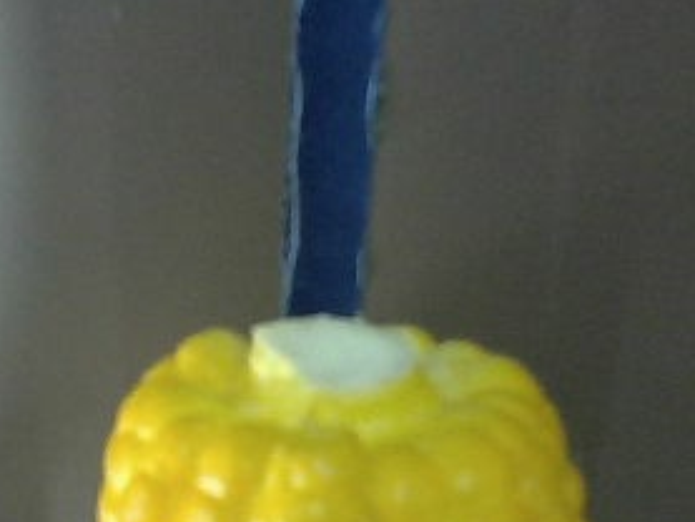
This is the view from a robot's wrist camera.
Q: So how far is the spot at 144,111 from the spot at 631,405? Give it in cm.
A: Approx. 7.0 cm.
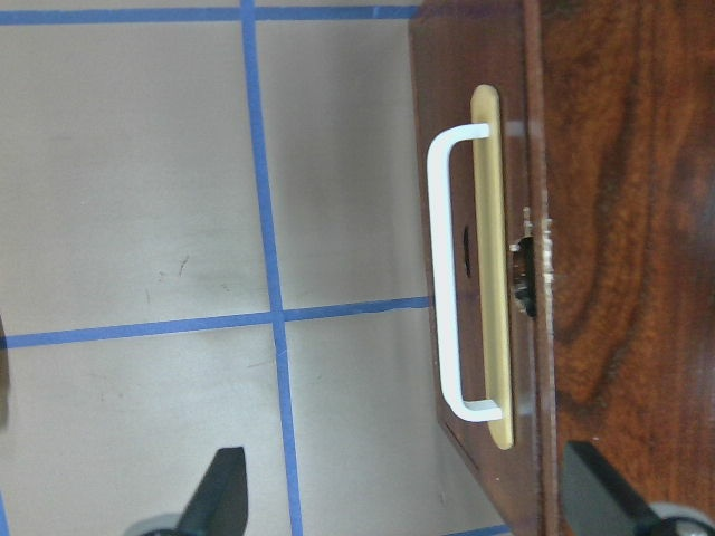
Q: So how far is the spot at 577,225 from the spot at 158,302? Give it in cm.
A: Approx. 32.3 cm.
